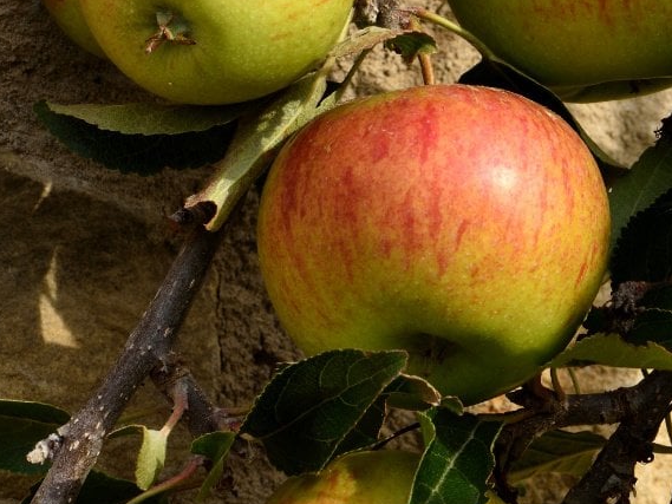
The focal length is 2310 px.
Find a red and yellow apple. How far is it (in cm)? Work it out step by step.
Position in the image: (437, 235)
Edges: (258, 218), (607, 247)
Apparent span = sqrt((607 - 258)^2 + (247 - 218)^2) = 350 px
Real span: about 7.3 cm
Distance from the camera = focal length * real span / apparent span = 2310 * 7.3 / 350 = 48.2 cm
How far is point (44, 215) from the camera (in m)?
0.53
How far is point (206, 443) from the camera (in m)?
0.48
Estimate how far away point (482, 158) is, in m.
0.48
